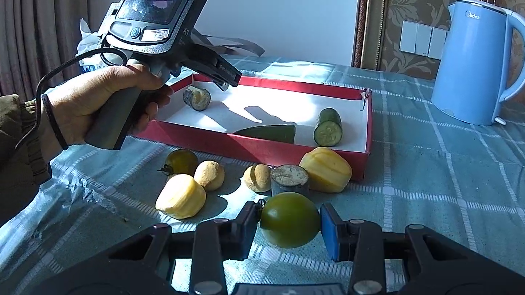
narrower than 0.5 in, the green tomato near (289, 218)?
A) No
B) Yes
A
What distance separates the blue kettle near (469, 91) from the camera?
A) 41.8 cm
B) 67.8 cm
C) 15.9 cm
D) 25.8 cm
A
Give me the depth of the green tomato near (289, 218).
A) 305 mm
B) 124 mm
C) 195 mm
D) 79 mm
B
